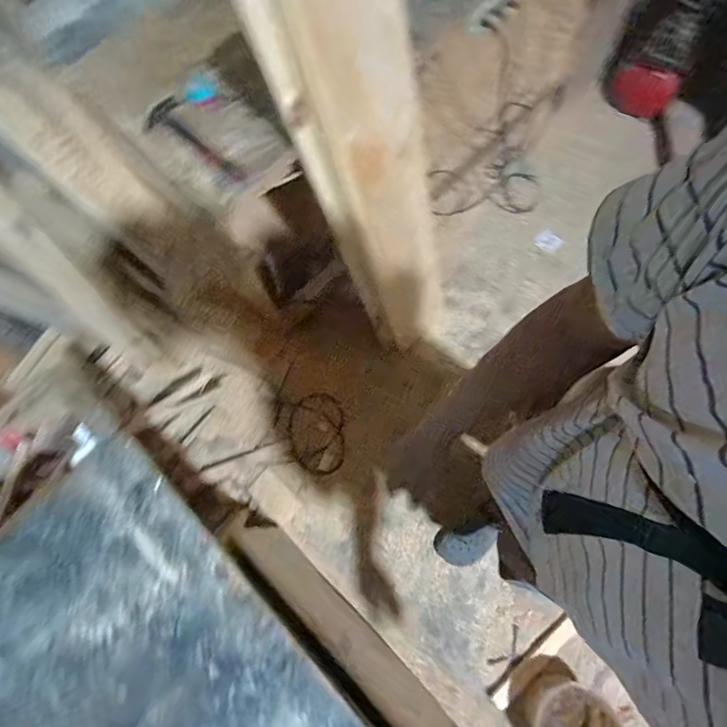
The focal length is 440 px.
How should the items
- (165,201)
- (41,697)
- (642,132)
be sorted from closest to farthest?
(41,697) < (165,201) < (642,132)

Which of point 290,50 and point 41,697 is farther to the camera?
point 290,50

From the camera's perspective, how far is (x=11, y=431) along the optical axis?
1315mm

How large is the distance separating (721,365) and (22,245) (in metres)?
1.32

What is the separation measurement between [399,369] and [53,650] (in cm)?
117.7

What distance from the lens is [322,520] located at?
137.5 centimetres

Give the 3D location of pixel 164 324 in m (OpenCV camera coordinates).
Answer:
(-0.594, -0.117, 1.302)

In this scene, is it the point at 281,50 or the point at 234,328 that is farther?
the point at 234,328

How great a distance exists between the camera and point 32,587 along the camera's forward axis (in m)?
0.64

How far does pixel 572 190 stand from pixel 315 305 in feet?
3.74

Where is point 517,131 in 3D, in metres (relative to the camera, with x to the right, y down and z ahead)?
(0.629, -0.949, 1.782)

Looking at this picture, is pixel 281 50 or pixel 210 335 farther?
pixel 210 335

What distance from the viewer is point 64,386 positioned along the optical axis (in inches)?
50.57

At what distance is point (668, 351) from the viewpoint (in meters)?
0.23

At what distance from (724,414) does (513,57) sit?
183.7cm

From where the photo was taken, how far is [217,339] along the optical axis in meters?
1.38

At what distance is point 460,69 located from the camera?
5.214 ft

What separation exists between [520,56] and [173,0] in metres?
1.17

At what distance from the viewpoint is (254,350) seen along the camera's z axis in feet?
4.74

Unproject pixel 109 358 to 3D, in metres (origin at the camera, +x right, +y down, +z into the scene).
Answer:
(-0.777, -0.017, 1.332)

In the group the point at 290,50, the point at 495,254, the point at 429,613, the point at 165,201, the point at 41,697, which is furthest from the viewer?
the point at 495,254

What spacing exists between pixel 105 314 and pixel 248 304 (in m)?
0.40

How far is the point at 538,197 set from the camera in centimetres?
171.5
